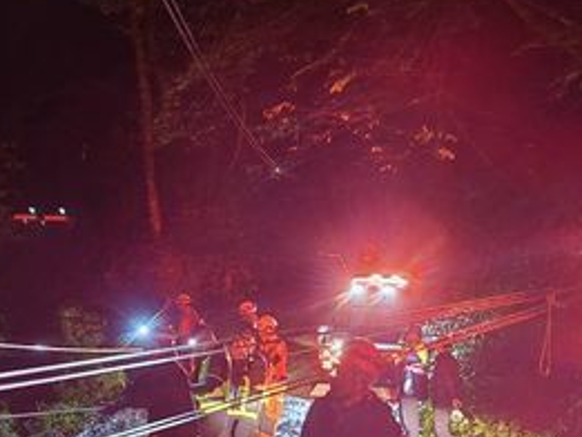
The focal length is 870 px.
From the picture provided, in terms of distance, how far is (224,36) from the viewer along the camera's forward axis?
10.5 meters

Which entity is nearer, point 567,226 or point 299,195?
point 567,226

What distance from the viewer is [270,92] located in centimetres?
1204

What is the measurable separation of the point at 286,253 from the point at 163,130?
12081mm

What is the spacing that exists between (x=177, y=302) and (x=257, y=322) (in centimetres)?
84

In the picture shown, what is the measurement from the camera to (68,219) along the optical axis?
24986mm

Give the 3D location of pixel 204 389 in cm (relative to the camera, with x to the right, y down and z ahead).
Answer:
(-74, 145, 730)

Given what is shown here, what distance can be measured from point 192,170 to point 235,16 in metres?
13.6

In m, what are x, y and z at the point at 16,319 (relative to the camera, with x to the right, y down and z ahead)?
(-5.33, 1.97, 16.40)

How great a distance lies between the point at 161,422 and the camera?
579cm

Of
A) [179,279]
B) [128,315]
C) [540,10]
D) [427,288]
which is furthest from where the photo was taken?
[179,279]

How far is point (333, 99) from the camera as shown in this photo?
11.4 meters

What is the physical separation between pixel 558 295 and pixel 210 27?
538 centimetres

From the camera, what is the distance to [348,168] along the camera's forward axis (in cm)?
1952

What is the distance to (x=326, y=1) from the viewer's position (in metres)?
9.56

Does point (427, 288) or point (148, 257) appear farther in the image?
point (148, 257)

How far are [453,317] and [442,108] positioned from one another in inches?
107

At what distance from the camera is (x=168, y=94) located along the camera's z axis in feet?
37.8

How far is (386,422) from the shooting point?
14.3 ft

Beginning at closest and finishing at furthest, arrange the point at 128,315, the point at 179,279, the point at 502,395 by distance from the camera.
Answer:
the point at 502,395 → the point at 128,315 → the point at 179,279

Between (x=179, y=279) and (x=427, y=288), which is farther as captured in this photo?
(x=179, y=279)

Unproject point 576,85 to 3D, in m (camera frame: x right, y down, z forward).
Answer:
(2.98, -1.39, 9.51)

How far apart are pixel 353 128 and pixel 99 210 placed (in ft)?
47.2
